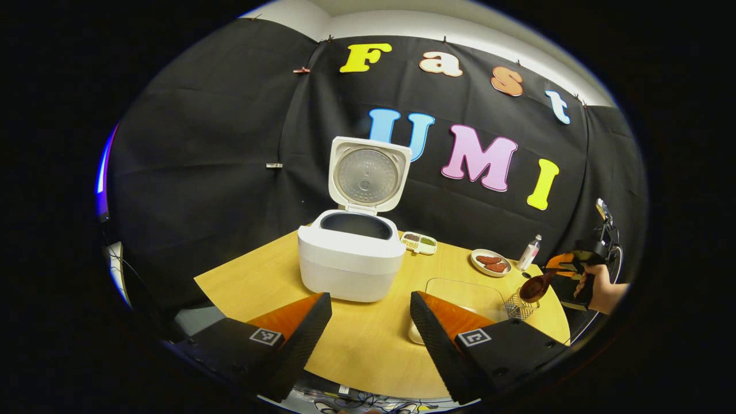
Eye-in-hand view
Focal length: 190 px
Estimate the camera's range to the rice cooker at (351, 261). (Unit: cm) I'd estimate 33.6 centimetres.
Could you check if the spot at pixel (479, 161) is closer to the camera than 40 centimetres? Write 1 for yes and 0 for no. 0
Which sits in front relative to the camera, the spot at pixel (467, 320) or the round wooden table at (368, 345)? Looks like the spot at pixel (467, 320).
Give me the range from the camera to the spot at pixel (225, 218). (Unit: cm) The depth is 72.4 centimetres.
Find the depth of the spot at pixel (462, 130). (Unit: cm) Roughly 72.3 centimetres.
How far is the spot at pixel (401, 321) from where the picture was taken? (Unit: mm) Maybe 356 millimetres.
